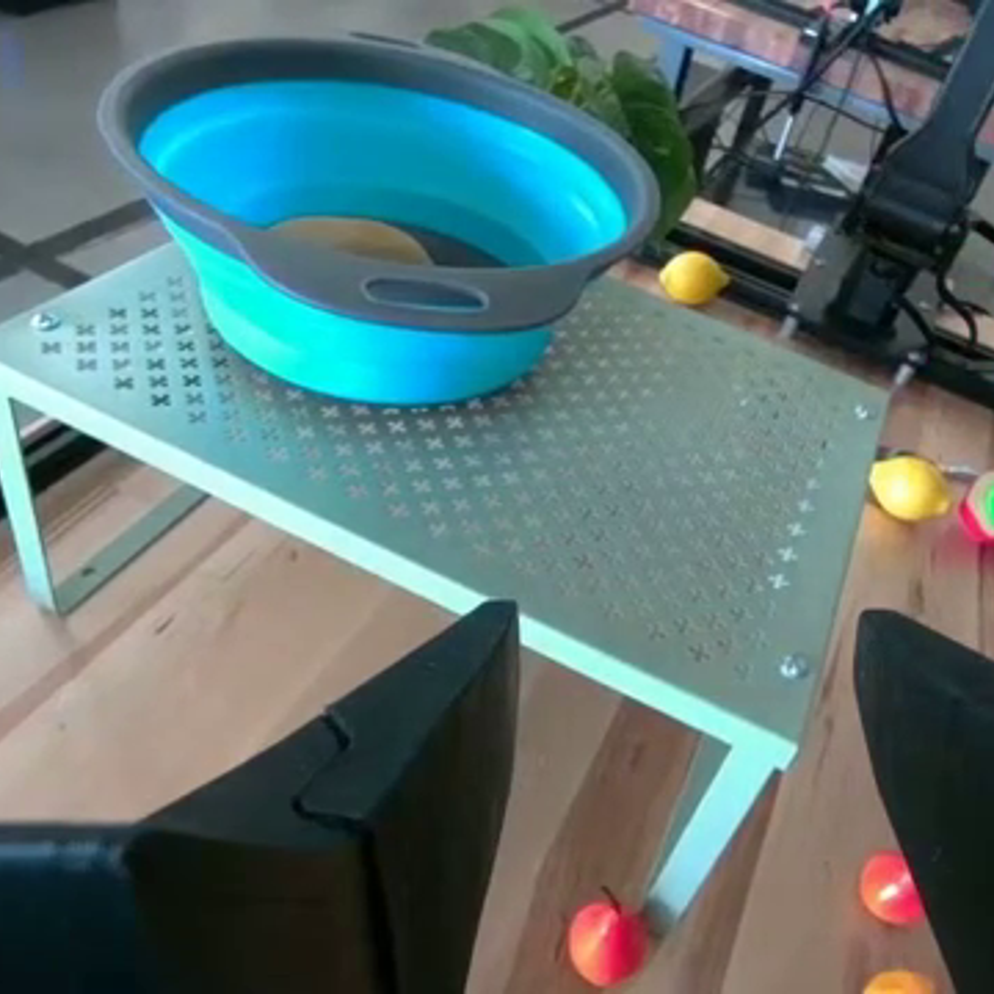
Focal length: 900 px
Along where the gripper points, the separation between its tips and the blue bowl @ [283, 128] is 13 inches.
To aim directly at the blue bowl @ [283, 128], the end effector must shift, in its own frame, up.
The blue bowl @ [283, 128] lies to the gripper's left.
